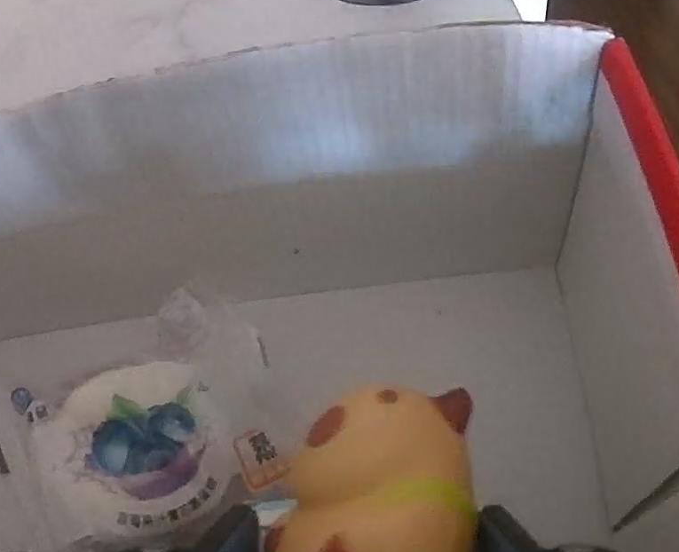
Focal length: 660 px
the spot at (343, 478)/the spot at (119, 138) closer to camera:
spot at (343, 478)
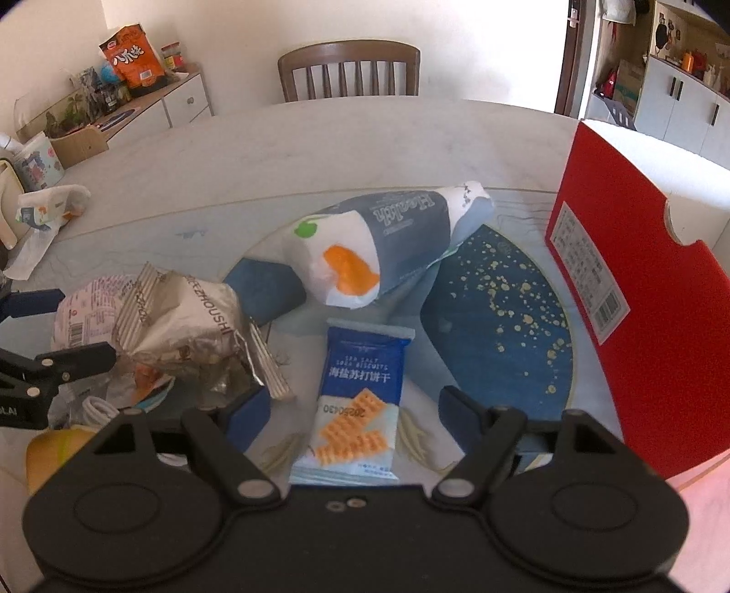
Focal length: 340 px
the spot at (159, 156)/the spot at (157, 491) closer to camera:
spot at (157, 491)
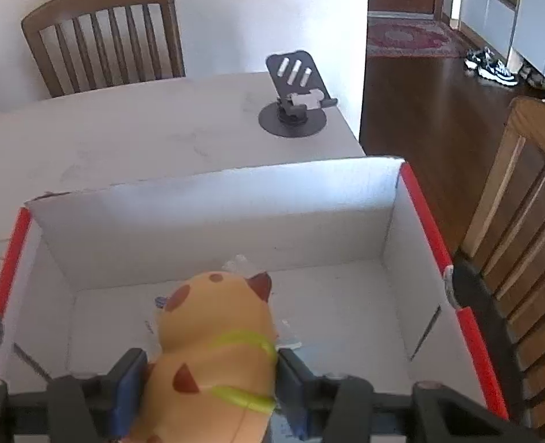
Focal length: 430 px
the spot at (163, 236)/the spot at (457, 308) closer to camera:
spot at (457, 308)
